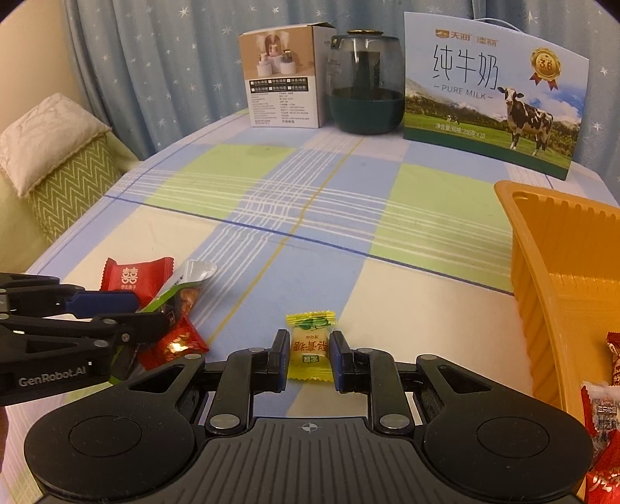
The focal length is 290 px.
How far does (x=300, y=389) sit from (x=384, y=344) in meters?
0.060

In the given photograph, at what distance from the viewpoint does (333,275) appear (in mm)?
219

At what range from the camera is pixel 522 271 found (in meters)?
0.155

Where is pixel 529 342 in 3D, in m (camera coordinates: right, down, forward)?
(0.144, 0.048, 0.145)

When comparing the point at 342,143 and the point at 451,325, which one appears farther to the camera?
the point at 342,143

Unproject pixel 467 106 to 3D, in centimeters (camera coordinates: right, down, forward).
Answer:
(22.2, -22.7, 31.7)

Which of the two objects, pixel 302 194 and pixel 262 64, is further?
pixel 262 64

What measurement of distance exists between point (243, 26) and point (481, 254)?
75.6cm

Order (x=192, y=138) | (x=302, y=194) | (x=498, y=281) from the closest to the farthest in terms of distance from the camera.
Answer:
(x=498, y=281) → (x=302, y=194) → (x=192, y=138)

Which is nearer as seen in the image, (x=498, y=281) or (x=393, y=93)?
(x=498, y=281)

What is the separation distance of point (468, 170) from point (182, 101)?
3.115ft

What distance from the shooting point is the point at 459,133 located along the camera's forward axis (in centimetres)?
34.9

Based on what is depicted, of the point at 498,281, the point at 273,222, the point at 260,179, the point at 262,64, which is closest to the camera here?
the point at 498,281

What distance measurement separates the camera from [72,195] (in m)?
0.742

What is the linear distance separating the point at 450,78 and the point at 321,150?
0.216 m

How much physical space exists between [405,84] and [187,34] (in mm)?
687

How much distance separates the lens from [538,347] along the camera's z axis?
124 mm

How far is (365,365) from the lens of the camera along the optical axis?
99mm

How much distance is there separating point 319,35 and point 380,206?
328 mm

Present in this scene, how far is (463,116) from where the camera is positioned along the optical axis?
1.080ft

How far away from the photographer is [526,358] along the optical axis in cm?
14.8

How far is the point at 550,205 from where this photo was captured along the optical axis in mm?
158

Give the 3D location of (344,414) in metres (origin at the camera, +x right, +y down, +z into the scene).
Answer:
(0.019, 0.080, 0.146)
